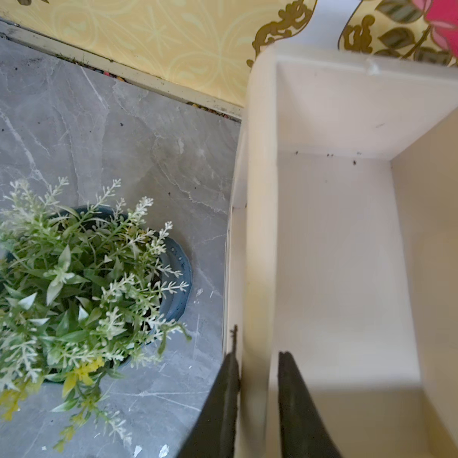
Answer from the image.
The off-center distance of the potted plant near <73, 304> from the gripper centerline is 12.2 centimeters to the left.
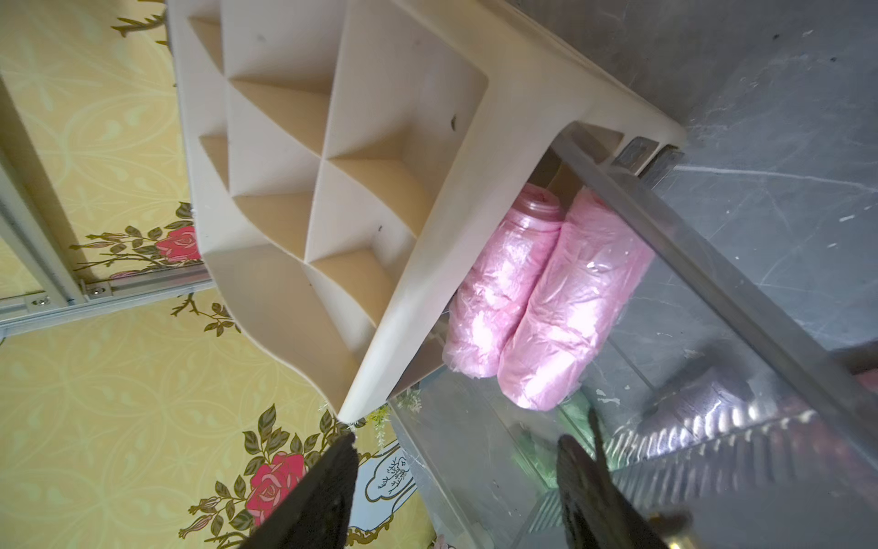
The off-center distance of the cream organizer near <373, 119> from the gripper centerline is 2.8 centimeters to the left.
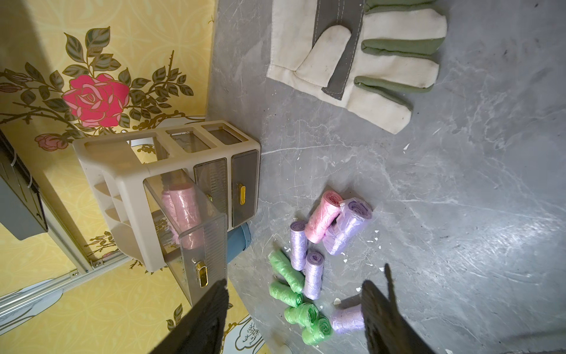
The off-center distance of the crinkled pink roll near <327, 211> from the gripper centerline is 6.0 centimeters to the right.
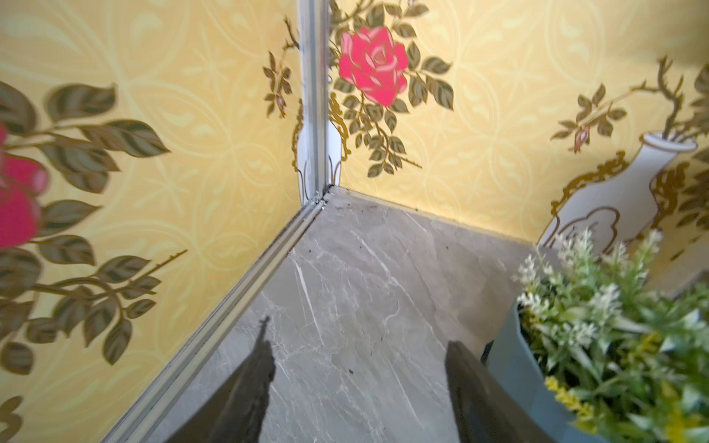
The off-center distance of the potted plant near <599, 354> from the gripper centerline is 15.1 centimeters to the right.
